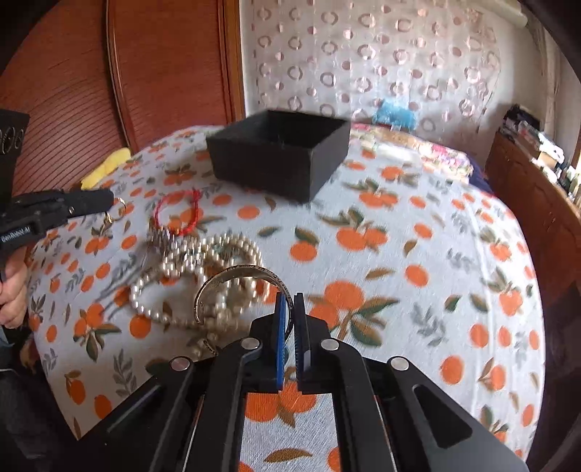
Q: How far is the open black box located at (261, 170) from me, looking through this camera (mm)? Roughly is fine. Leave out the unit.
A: 210
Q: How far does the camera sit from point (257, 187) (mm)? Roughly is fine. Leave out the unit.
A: 232
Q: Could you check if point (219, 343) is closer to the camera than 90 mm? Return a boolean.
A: false
